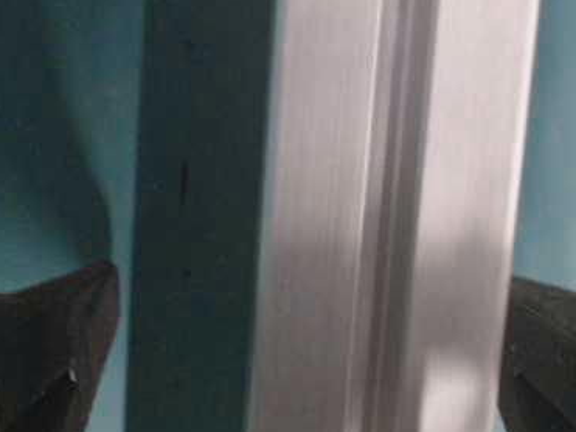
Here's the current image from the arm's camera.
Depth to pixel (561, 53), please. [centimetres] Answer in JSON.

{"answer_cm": 17.7}

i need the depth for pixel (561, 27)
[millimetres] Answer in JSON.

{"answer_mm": 176}

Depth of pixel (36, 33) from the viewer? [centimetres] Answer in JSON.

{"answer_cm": 16.6}

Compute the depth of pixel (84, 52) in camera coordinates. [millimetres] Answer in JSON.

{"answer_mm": 167}

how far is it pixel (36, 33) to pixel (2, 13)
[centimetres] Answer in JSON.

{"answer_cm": 0.6}

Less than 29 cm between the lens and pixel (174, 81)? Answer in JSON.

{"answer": true}

